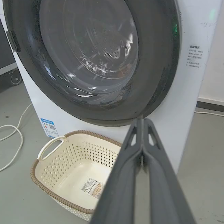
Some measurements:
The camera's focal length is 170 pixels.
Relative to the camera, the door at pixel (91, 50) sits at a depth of 0.50 m.
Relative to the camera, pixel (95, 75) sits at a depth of 0.54 m.
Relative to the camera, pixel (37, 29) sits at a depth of 0.51 m.
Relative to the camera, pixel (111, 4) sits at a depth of 0.39 m.
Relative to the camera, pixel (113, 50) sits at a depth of 0.47 m.
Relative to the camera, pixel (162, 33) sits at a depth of 0.32 m.
